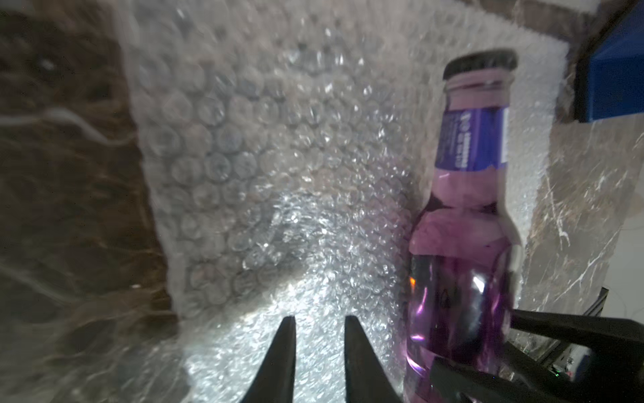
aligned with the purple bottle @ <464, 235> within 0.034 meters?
No
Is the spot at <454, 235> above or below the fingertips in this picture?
Above
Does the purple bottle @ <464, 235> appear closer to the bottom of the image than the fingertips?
No
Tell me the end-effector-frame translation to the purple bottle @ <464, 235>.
0.071 meters right, 0.024 meters up, 0.029 meters forward
